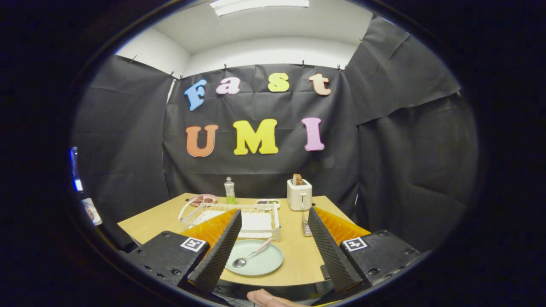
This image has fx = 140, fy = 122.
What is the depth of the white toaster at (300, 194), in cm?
78.4
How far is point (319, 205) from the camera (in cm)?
76.9
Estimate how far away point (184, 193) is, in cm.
96.8
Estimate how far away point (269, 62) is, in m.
1.031
